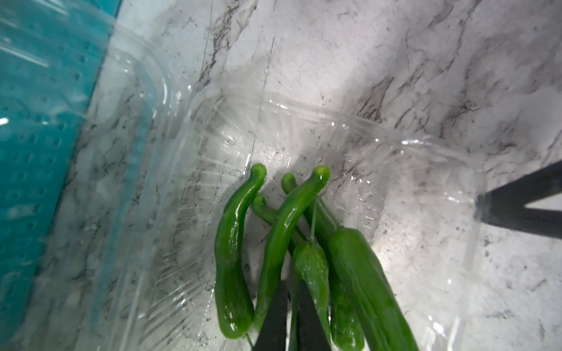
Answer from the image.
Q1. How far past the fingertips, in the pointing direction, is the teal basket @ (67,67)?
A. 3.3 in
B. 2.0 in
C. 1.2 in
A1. A.

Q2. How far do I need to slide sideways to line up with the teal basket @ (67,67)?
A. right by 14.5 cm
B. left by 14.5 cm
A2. B.

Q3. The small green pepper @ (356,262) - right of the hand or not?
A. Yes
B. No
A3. A.

